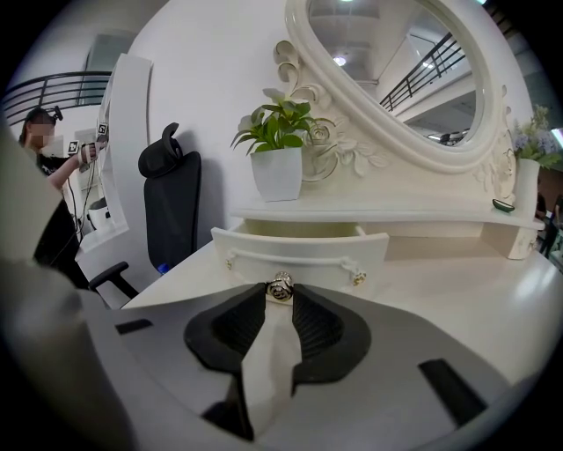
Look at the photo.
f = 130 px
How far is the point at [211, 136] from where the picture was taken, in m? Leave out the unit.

0.380

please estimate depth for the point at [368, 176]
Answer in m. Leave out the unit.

0.211

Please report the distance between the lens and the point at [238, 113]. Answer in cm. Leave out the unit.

31.7

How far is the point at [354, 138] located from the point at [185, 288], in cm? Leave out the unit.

37.4

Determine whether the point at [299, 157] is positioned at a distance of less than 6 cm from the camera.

nope

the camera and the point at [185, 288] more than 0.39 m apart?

nope

